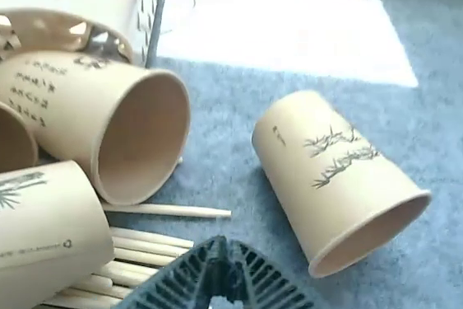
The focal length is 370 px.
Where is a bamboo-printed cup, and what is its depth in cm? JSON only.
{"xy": [346, 199], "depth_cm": 17.3}
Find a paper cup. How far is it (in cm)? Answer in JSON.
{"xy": [114, 128], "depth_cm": 22.8}
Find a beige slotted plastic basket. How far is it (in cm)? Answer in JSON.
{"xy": [98, 16], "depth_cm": 19.2}
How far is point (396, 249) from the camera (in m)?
0.236
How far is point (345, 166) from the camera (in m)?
0.182
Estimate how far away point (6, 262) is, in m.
0.140
